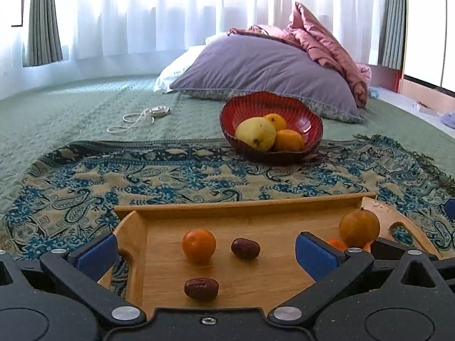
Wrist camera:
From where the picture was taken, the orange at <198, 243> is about 0.270 m away.
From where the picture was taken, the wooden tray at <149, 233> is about 0.317 m away.
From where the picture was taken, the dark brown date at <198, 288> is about 0.228 m away.
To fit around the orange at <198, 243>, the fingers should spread 0.034 m.
